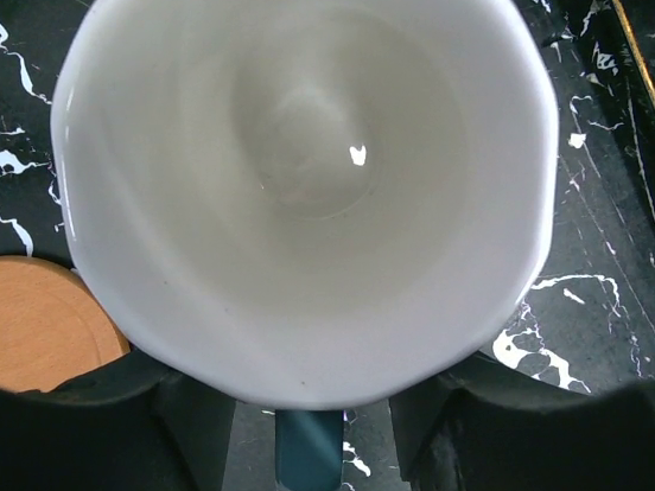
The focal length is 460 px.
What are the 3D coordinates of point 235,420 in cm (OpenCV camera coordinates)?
(-4.2, 8.0, 21.0)

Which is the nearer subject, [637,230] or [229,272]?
[229,272]

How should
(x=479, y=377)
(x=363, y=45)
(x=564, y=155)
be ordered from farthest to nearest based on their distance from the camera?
(x=564, y=155) > (x=363, y=45) > (x=479, y=377)

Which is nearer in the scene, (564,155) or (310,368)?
(310,368)

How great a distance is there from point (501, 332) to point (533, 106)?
14.3 cm

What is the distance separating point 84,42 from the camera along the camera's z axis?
0.073m

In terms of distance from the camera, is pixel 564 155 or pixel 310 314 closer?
pixel 310 314

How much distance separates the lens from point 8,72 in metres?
0.175

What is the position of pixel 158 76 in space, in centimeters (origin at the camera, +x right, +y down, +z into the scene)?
(-3.2, -3.2, 8.6)

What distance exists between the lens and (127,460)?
2.37 inches

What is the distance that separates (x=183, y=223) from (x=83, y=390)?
0.120ft

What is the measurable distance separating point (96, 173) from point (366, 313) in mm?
54

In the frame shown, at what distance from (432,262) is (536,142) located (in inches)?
1.10

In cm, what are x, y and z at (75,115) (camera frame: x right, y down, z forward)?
(-4.1, -2.1, 7.4)

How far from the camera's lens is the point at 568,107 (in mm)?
179

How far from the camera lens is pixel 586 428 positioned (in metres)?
0.041

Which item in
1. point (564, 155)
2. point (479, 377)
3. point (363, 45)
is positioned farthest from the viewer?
point (564, 155)

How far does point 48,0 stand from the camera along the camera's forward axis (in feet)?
0.557

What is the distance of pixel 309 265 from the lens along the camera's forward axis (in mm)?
102

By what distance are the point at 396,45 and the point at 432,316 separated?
0.055 metres

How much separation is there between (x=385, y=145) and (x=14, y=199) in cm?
16.1

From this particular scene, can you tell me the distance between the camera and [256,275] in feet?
0.315

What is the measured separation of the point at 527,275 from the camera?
0.261ft
